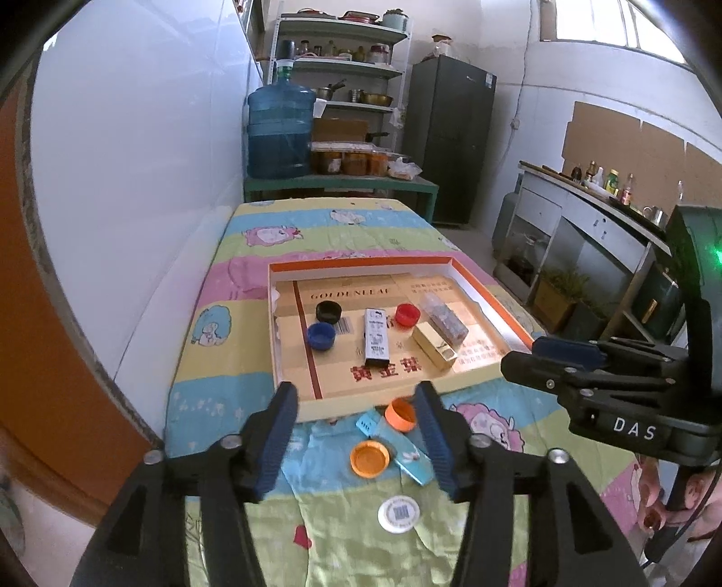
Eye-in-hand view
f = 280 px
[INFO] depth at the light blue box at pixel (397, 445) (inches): 8.2
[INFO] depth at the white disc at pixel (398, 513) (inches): 6.4
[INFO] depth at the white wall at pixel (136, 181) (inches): 6.7
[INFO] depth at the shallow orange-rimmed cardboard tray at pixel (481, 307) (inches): 15.2
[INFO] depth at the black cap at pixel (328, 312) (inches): 12.7
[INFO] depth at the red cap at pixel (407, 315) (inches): 13.6
